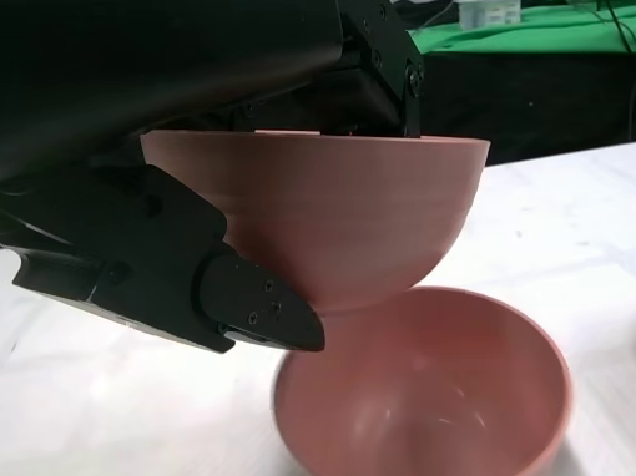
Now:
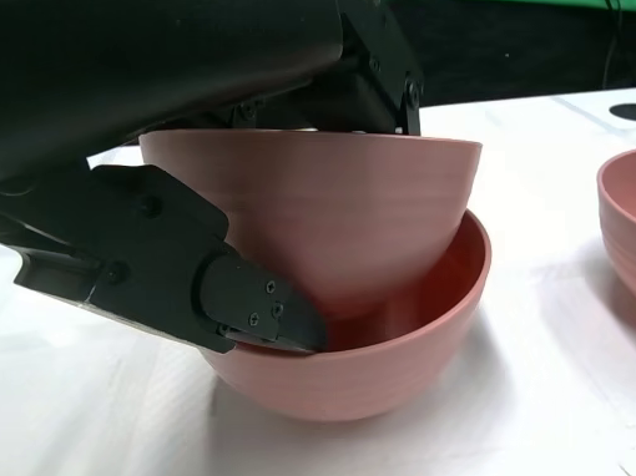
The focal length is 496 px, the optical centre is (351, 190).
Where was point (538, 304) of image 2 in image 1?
[597, 394]
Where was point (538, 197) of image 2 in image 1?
[582, 271]
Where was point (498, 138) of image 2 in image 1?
[535, 204]
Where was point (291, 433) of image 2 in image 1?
out of view
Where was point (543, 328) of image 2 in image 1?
[605, 420]
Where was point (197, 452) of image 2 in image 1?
out of view
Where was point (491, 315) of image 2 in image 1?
hidden
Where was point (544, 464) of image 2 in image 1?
out of view
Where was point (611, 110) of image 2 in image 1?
out of view
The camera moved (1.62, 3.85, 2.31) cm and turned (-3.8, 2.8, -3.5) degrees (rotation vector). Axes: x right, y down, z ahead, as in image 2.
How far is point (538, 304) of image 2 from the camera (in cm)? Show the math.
Same point in image 1: (597, 394)
Lens distortion: small
Without the rotation = (597, 394) rotated by (3.8, -2.8, 3.5) degrees = (551, 366)
Parallax in y = 366 - 304 = 62 px
Pixels from centre = 366 - 190 = 176 px
Depth = (focal length * move down - pixels from centre * move ahead) / parallax = (496 * 3.85 - 176 * 2.31) / 62 = (1909.6 - 406.56) / 62 = 1503.04 / 62 = 24.2 cm
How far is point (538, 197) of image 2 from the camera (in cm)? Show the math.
Same point in image 1: (582, 271)
Lens distortion: small
Without the rotation = (582, 271) rotated by (3.8, -2.8, 3.5) degrees = (547, 249)
Parallax in y = 249 - 197 = 52 px
Pixels from centre = 249 - 190 = 59 px
Depth = (focal length * move down - pixels from centre * move ahead) / parallax = (496 * 3.85 - 59 * 2.31) / 52 = (1909.6 - 136.29) / 52 = 1773.31 / 52 = 34.1 cm
